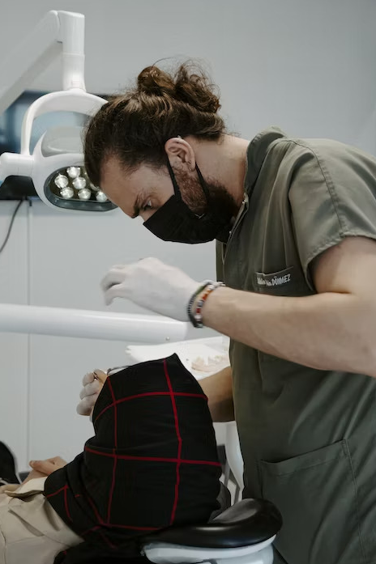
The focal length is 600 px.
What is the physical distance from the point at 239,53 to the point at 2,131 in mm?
1277

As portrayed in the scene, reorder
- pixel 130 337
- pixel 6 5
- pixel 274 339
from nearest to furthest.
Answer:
pixel 274 339
pixel 130 337
pixel 6 5

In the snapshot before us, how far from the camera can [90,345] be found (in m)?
3.06

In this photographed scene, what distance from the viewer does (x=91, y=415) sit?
124cm

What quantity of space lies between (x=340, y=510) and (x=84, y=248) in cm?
216

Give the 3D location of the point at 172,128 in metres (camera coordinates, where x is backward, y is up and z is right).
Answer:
(-1.15, 0.30, -0.03)

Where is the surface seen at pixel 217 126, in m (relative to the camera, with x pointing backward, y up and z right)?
(-1.18, 0.31, 0.06)

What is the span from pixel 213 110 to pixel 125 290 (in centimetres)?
44

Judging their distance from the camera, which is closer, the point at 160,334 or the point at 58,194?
the point at 58,194

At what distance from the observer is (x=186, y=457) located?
107 centimetres

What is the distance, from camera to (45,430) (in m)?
3.03

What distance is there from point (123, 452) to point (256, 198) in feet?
1.71

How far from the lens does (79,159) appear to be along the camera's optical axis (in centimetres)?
120

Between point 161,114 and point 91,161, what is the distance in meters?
0.18

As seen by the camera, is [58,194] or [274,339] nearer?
[274,339]

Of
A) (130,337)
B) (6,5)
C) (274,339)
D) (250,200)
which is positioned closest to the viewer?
(274,339)

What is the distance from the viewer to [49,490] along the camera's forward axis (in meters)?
1.24

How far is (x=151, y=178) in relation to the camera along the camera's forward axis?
1.17m

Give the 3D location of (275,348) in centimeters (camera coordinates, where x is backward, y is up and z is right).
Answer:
(-89, -10, 13)

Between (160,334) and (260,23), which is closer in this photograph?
(160,334)

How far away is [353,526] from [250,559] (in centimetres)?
18

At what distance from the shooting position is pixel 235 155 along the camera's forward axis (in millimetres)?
1152

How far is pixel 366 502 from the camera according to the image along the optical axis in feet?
3.28
